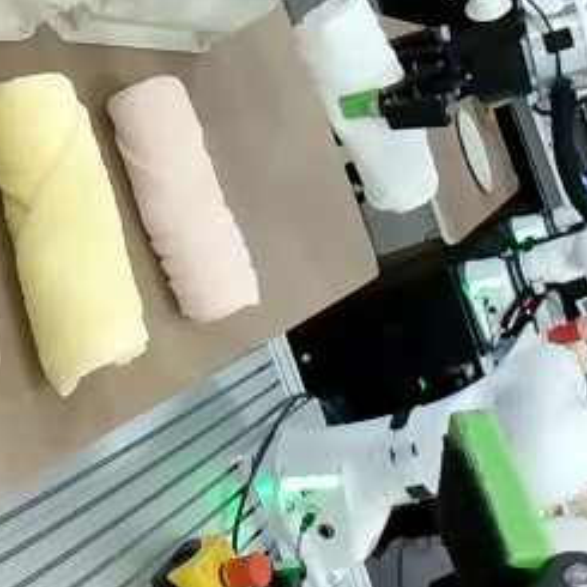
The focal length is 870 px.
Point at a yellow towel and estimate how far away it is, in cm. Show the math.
Location: (39, 142)
Endpoints: (23, 77), (100, 364)
Apparent size = sqrt((100 - 23)**2 + (364 - 77)**2) = 297 px
Actual size ~ 20.4 cm
Depth = focal length * actual size / apparent size = 870 * 20.4 / 297 = 59.8 cm
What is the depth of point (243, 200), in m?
0.933
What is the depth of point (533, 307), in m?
2.322
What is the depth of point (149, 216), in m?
0.753
